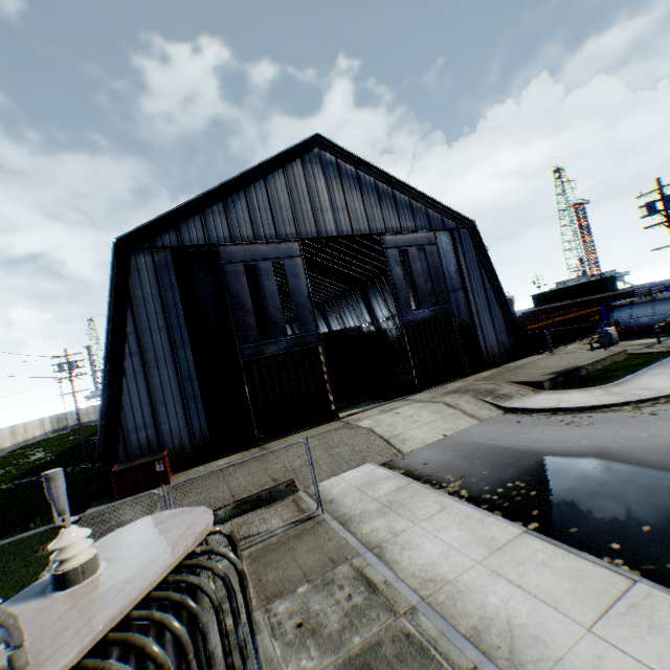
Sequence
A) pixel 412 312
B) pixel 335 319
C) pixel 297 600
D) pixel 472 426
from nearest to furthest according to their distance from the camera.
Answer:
pixel 297 600
pixel 472 426
pixel 412 312
pixel 335 319

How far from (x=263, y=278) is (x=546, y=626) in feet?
54.5

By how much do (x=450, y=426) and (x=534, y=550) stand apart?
346 inches

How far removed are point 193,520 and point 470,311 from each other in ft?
77.3

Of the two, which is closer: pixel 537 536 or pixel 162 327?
pixel 537 536

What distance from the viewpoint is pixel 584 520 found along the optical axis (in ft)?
23.2

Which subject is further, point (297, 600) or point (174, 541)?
point (297, 600)

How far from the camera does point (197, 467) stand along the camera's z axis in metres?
15.4

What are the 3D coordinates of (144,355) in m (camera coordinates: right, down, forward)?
(-8.78, 0.94, 15.48)

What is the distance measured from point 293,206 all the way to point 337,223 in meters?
2.86

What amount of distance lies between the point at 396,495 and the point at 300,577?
3594 mm

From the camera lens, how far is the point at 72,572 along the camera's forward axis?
9.80ft

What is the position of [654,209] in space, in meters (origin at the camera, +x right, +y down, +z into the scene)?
(18.29, -7.15, 19.16)

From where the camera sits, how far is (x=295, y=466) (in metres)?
13.0

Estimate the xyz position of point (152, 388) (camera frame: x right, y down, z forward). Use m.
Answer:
(-8.41, 2.48, 15.43)

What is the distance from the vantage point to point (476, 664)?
445cm

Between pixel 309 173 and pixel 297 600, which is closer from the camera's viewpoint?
pixel 297 600

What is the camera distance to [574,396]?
15117mm

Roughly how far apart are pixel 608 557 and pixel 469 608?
2.83 m

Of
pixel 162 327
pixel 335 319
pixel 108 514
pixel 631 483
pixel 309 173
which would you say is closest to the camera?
pixel 631 483

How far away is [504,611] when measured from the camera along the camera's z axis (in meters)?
5.13

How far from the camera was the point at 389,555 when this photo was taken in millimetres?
7043

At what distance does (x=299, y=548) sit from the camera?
26.4 ft
